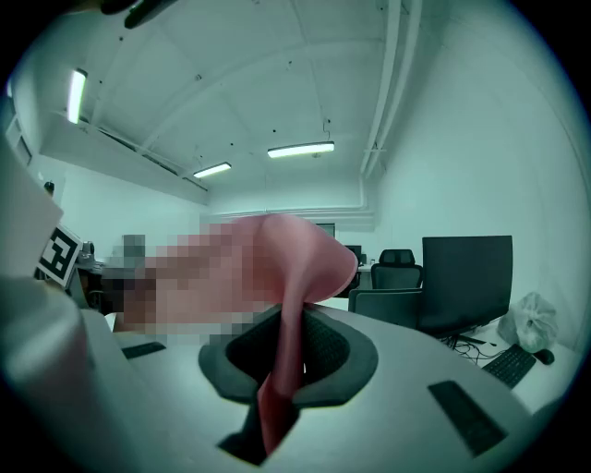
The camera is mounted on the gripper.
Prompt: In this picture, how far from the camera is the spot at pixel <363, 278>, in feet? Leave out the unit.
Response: 9.5

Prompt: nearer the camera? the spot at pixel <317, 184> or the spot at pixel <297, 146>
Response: spot at pixel <297, 146>

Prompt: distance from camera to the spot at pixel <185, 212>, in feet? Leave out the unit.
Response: 12.2

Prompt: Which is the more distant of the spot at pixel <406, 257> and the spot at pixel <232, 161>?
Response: spot at pixel <232, 161>

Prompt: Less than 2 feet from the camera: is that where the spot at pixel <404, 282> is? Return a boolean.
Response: False

